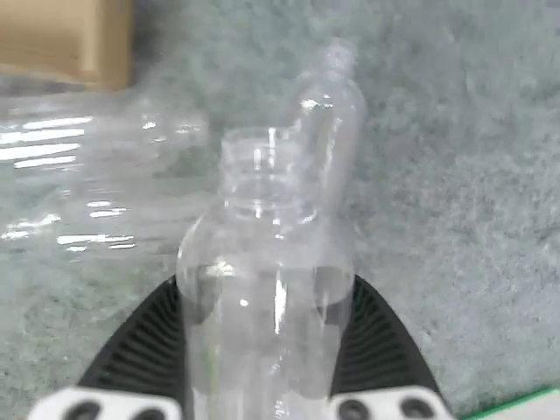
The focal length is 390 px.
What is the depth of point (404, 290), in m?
0.252
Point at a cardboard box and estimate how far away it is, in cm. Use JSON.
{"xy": [68, 41], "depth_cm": 20.0}
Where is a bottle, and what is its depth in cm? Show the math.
Pixel: (325, 108)
Edge pixels: (282, 115), (360, 130)
Size in the image = √((360 - 282)² + (130 - 115)²) = 79 px
Physical size ≈ 4.6 cm
Depth = focal length · physical size / size in the image = 390 · 4.6 / 79 = 22.7 cm
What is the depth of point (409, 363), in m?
0.087
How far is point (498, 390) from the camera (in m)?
0.274
